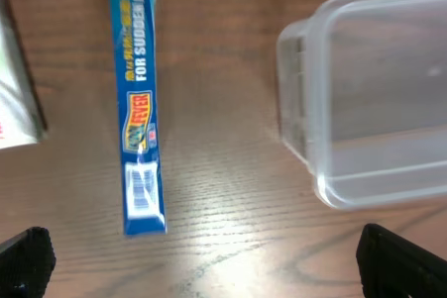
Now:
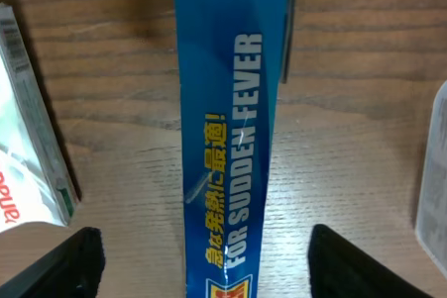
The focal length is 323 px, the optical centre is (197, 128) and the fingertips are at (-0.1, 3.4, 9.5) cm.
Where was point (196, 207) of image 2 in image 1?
[119, 49]
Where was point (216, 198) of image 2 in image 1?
[128, 40]
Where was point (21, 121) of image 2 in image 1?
[6, 57]
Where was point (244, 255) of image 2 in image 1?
[145, 76]
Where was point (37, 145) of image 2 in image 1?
[16, 75]
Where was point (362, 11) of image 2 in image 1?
out of view
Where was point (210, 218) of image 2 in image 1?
[126, 52]
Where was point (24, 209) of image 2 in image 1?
[5, 126]
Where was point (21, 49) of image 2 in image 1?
[6, 13]
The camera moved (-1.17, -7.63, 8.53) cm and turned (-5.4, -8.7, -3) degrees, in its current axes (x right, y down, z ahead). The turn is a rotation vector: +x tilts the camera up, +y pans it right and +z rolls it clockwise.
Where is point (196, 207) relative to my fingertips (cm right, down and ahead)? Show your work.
Match in image 1: (119, 49)
Lens distortion: small
Corrected for the turn = (119, 49) rotated by (5.4, 8.7, 3) degrees = (173, 15)
Parallax in y = 15 - 207 = -192 px
Pixels from centre = 15 - 128 = -113 px
Depth = (focal length * move down - pixels from centre * move ahead) / parallax = (323 * (-7.63) - (-113) * 8.53) / (-192) = (-2464.49 - (-963.89)) / (-192) = -1500.6 / (-192) = 7.8 cm
Right of the camera = (x - centre x) * depth / focal length = (196 - 197) * 7.8 / 323 = 0.0 cm
Down from the camera = (y - centre y) * depth / focal length = (207 - 128) * 7.8 / 323 = 1.9 cm
From the fingertips = (right, down, depth) - fingertips = (0.0, 1.9, 7.8) - (-0.1, 3.4, 9.5) = (0.1, -1.5, -1.7) cm
Would the fingertips close on that exact spot? no
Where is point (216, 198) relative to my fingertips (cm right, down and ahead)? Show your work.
Match in image 1: (128, 40)
Lens distortion: small
Corrected for the turn = (128, 40) rotated by (5.4, 8.7, 3) degrees = (182, 6)
Parallax in y = 6 - 198 = -192 px
Pixels from centre = 6 - 128 = -122 px
Depth = (focal length * move down - pixels from centre * move ahead) / parallax = (323 * (-7.63) - (-122) * 8.53) / (-192) = (-2464.49 - (-1040.66)) / (-192) = -1423.83 / (-192) = 7.4 cm
Right of the camera = (x - centre x) * depth / focal length = (216 - 197) * 7.4 / 323 = 0.4 cm
Down from the camera = (y - centre y) * depth / focal length = (198 - 128) * 7.4 / 323 = 1.6 cm
From the fingertips = (right, down, depth) - fingertips = (0.4, 1.6, 7.4) - (-0.1, 3.4, 9.5) = (0.5, -1.8, -2.1) cm
Would the fingertips close on that exact spot? no
